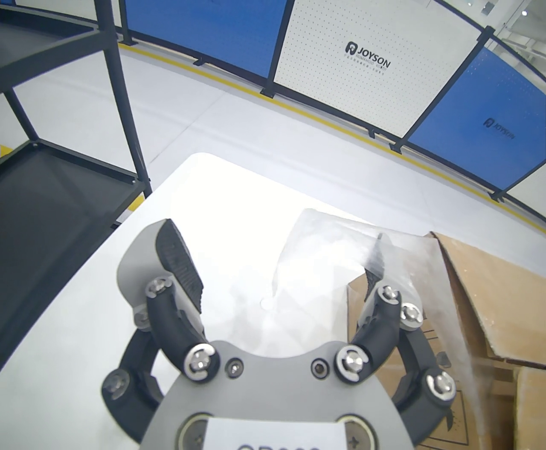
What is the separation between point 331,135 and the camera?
1.89 meters

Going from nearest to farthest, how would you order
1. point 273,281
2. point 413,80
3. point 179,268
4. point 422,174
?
point 179,268
point 273,281
point 413,80
point 422,174

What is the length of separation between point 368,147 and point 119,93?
6.807ft

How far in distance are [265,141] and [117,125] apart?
949 mm

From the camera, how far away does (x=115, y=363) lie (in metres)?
0.20

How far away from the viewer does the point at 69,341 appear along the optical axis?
0.19 meters

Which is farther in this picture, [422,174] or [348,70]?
[422,174]

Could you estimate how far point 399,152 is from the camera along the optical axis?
214.7 cm

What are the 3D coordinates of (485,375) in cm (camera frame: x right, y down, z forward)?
(14.4, 10.5, 12.5)

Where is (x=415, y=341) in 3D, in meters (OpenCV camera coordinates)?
(0.052, 0.045, 0.075)

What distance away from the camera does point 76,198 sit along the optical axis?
0.49 metres

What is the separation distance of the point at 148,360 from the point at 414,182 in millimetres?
2293

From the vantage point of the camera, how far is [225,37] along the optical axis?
66.03 inches

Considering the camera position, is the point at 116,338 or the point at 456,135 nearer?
the point at 116,338

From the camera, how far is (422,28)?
4.626 ft

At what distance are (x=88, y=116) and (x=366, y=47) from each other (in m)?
2.09

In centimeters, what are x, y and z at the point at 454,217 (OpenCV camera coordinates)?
(156.0, -6.3, 175.1)

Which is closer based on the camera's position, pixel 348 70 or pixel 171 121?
pixel 171 121

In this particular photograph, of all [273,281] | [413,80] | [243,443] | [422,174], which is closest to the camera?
[243,443]

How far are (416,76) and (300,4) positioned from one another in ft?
3.70

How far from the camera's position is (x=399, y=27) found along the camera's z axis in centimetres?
144.5

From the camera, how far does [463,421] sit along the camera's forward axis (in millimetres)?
116

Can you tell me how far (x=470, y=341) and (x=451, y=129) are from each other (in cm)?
255.0
